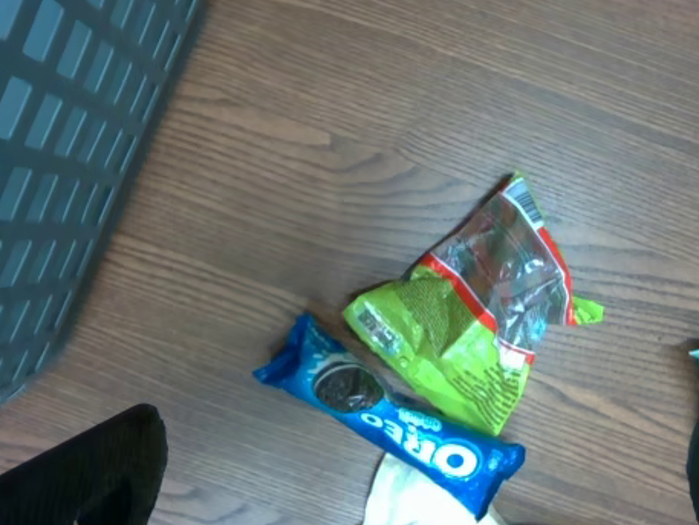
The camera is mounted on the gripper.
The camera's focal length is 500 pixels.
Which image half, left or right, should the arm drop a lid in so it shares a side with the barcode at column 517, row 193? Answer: Right
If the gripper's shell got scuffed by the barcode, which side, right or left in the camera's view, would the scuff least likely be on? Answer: Left
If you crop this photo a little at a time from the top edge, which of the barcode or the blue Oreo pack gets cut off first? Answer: The barcode
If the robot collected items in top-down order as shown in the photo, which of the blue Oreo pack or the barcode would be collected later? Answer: The blue Oreo pack
